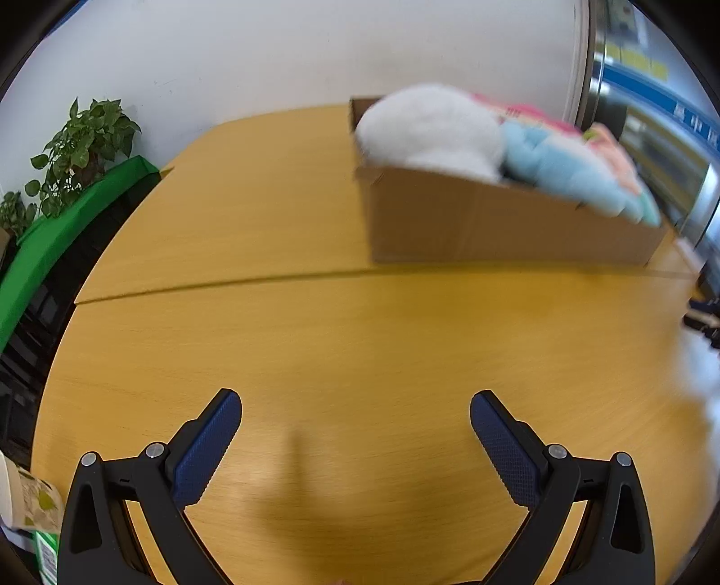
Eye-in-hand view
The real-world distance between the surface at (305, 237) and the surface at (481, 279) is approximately 168mm.
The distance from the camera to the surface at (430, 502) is 123mm.
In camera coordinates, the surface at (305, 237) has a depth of 259mm.
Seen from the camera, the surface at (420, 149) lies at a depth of 208mm.
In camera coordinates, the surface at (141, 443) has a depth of 139mm.
